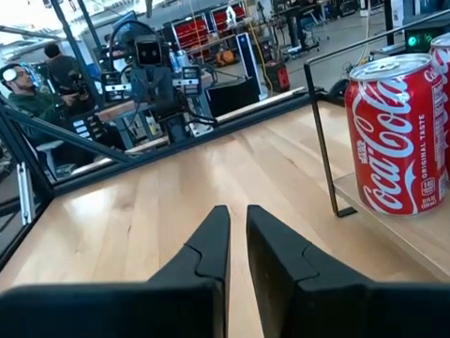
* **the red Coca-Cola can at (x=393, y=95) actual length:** 128 mm
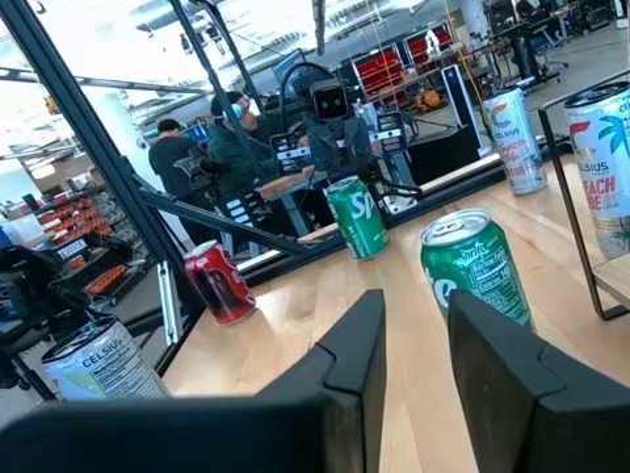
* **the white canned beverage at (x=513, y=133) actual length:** 149 mm
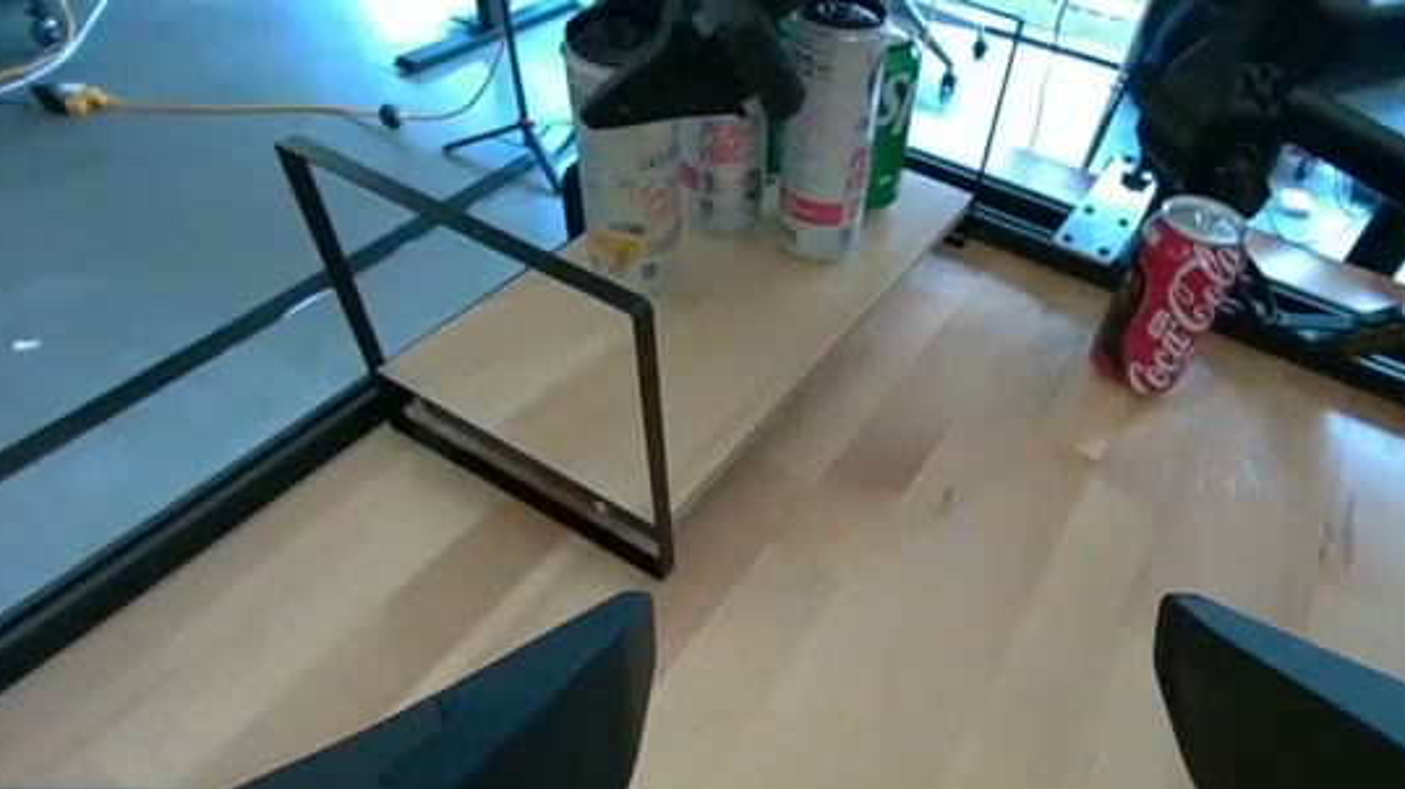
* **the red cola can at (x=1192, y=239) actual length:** 127 mm
